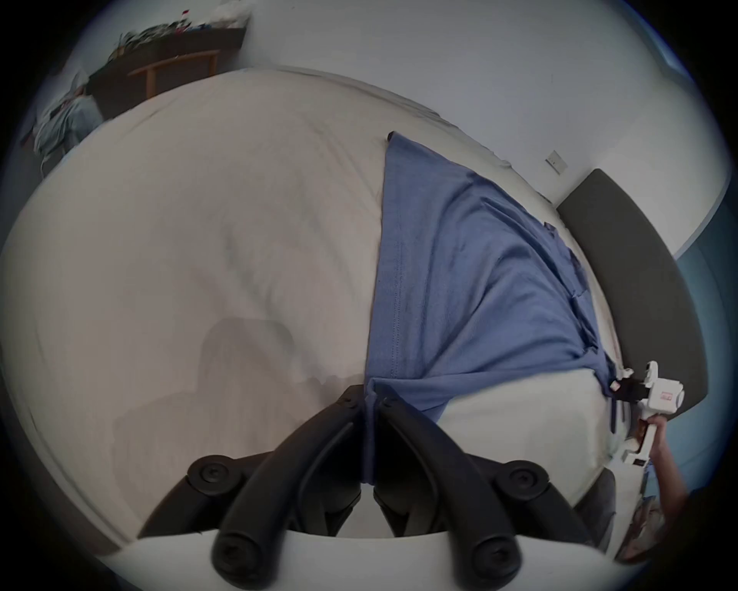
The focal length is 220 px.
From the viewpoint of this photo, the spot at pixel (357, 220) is 17.7 cm away.
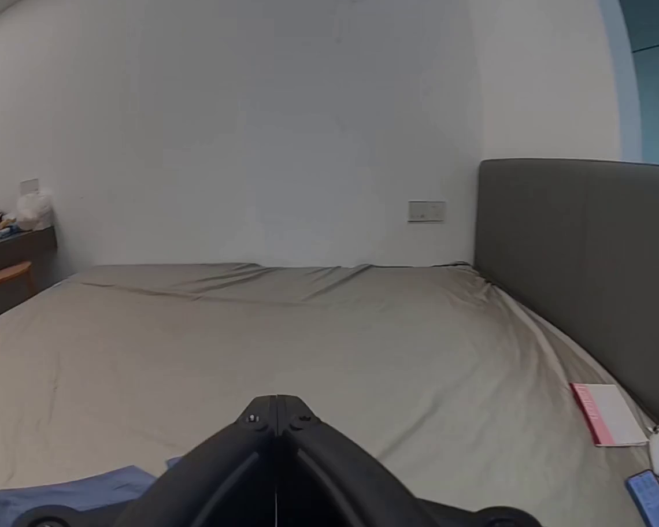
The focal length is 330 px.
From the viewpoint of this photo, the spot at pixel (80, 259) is 149.6 cm away.
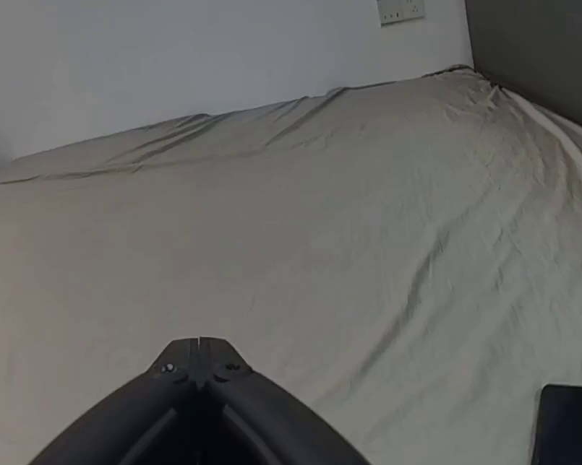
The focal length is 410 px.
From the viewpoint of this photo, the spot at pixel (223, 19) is 129.3 cm away.
